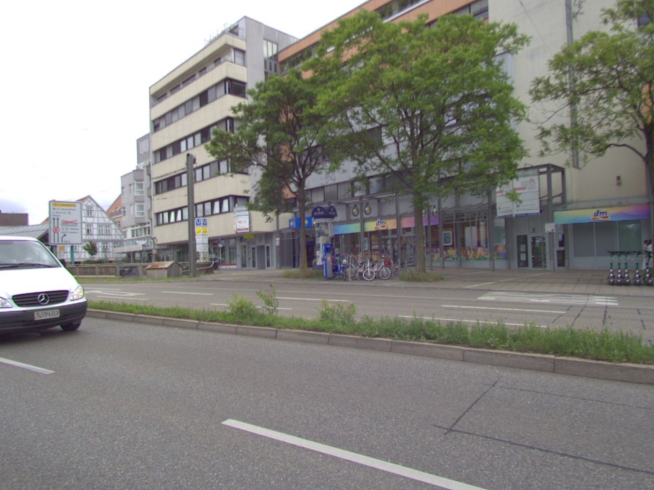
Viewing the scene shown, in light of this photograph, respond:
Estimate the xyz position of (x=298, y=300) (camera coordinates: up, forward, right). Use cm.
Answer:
(-187, 1599, -103)

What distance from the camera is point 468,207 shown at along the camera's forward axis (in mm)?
31638

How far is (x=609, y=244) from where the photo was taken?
27324 millimetres

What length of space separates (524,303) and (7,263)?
14196 millimetres

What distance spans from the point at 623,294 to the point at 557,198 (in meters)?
14.0

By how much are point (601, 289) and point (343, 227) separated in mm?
24110

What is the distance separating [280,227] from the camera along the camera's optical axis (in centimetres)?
4381

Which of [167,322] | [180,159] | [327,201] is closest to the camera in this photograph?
[167,322]

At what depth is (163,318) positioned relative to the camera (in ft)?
29.5

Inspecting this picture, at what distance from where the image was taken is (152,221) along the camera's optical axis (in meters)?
56.2

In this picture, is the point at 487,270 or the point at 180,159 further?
the point at 180,159

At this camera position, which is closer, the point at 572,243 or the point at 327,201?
the point at 572,243

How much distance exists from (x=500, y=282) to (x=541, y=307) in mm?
7880

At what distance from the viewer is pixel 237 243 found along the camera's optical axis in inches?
1871

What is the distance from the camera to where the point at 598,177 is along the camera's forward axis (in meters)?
29.5

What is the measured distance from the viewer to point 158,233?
5527 centimetres

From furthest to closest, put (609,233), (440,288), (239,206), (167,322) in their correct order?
(239,206) > (609,233) > (440,288) > (167,322)

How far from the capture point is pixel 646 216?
24404 mm

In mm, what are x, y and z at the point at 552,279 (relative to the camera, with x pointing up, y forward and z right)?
(-1575, 22015, 10320)

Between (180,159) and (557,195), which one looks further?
(180,159)

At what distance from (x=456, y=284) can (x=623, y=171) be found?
1544cm

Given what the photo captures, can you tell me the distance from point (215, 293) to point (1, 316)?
1193cm

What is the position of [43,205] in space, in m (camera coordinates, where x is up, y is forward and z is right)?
(2.59, 29.65, -19.17)
